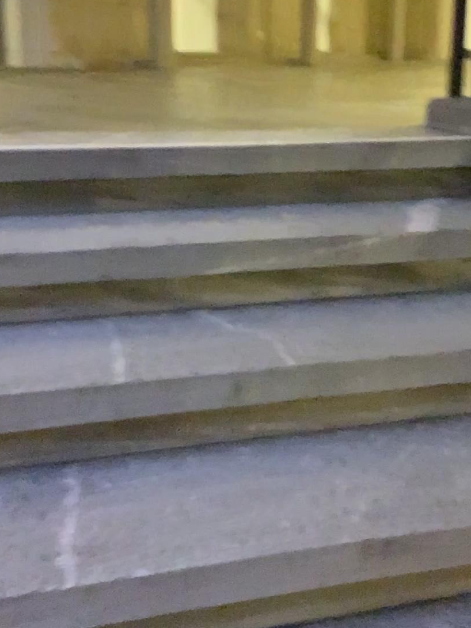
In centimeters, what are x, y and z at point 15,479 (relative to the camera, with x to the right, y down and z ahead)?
(-35, 26, 152)

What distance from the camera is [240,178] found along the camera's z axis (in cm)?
218

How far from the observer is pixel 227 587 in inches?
52.3

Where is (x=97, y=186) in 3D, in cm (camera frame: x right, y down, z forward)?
(-32, -29, 213)

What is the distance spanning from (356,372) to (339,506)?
11.6 inches

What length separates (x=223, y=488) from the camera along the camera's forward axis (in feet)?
4.92

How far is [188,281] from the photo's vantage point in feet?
6.22

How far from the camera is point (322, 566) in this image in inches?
53.9

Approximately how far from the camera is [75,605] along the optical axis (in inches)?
50.1

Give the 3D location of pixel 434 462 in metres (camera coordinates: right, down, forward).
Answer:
(0.34, 0.25, 1.58)

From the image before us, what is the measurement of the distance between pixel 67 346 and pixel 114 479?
294 millimetres

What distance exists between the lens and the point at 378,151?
2239 millimetres

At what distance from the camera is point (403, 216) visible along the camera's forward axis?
204cm

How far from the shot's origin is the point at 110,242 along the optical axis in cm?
181
